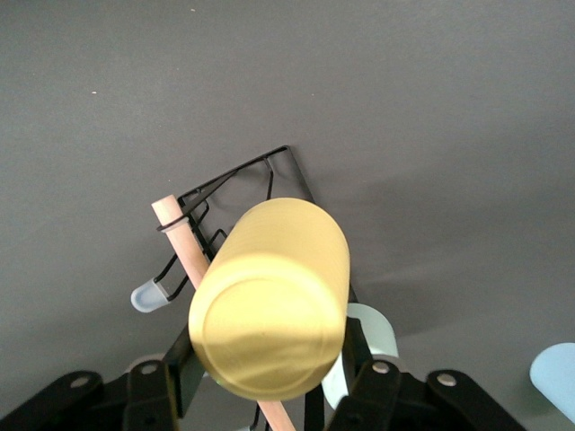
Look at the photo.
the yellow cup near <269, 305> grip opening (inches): 2.3
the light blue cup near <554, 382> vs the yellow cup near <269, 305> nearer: yellow cup
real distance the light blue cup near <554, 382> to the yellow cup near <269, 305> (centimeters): 43.1
